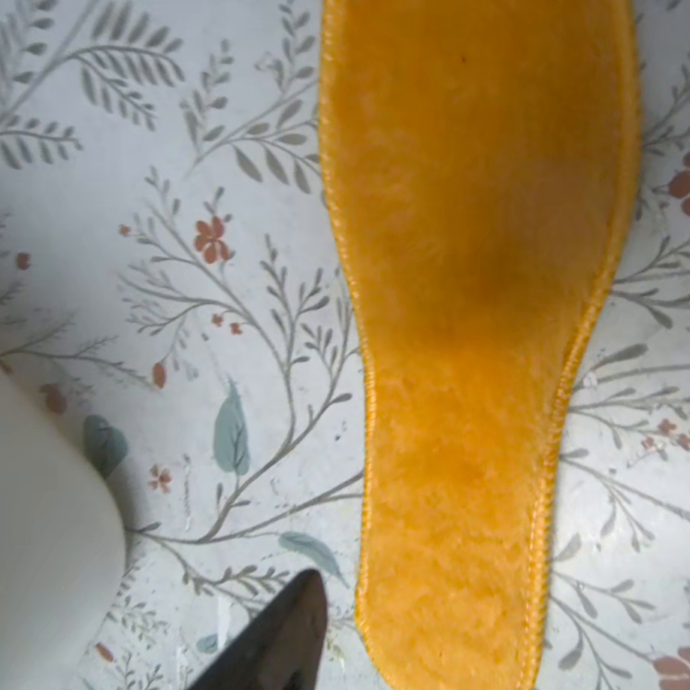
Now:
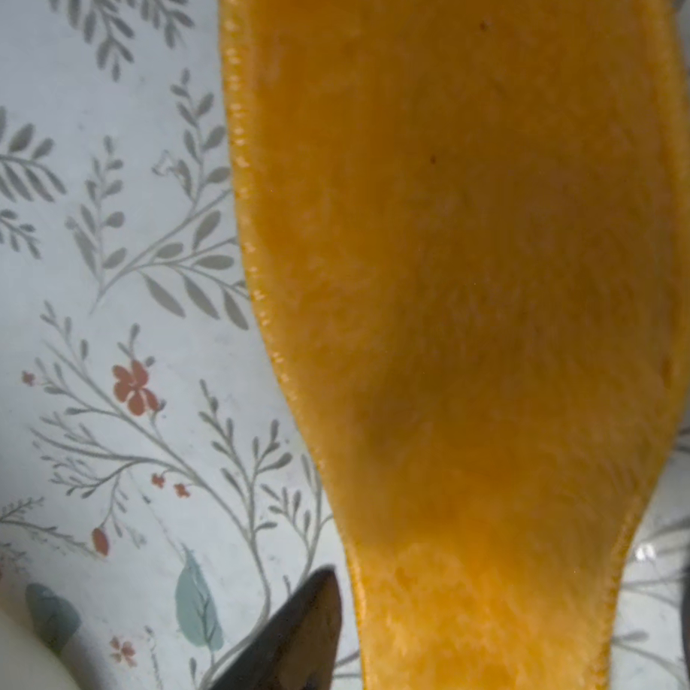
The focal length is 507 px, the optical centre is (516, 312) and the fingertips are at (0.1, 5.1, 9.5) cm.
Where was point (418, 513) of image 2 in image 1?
[425, 328]
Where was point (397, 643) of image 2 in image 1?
[397, 443]
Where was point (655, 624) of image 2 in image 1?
[594, 442]
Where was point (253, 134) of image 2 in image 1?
[339, 36]
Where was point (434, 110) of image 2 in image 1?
[468, 25]
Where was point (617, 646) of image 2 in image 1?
[564, 461]
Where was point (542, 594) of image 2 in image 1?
[511, 392]
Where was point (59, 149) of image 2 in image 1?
[185, 47]
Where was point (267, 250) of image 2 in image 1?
[337, 121]
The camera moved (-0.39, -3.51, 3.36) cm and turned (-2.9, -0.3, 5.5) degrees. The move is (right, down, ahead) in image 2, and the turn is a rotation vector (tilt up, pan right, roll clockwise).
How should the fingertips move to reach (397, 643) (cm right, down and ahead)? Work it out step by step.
In image 1: (397, 443)
Lens distortion: small
With the camera's turn undone = (397, 443) rotated by (2.9, 0.3, -5.5) degrees = (413, 426)
Disparity in y = 426 - 643 = -217 px
Pixels from centre = 426 - 312 = 114 px
Depth = (focal length × move down - pixels from centre × move ahead) / disparity = (507 × (-3.51) - 114 × 3.36) / (-217) = (-1779.57 - 383.04) / (-217) = -2162.61 / (-217) = 10.0 cm
Right of the camera ≈ -2.3 cm
Down from the camera ≈ 6.1 cm
Offset = (right, down, depth) - fingertips = (-2.3, 6.1, 10.0) - (0.1, 5.1, 9.5) = (-2.4, 1.0, 0.5) cm
Is that point where the fingertips would close? maybe
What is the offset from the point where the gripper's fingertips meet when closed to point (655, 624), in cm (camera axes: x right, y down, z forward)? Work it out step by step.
In image 1: (594, 442)
Lens distortion: small
With the camera's turn undone = (594, 442) rotated by (2.9, 0.3, -5.5) degrees = (607, 407)
Disparity in y = 407 - 624 = -217 px
Pixels from centre = 407 - 312 = 95 px
Depth = (focal length × move down - pixels from centre × move ahead) / disparity = (507 × (-3.51) - 95 × 3.36) / (-217) = (-1779.57 - 319.2) / (-217) = -2098.77 / (-217) = 9.7 cm
Right of the camera ≈ 2.7 cm
Down from the camera ≈ 5.6 cm
Offset = (right, down, depth) - fingertips = (2.7, 5.6, 9.7) - (0.1, 5.1, 9.5) = (2.6, 0.5, 0.2) cm
Is that point where the fingertips would close? maybe
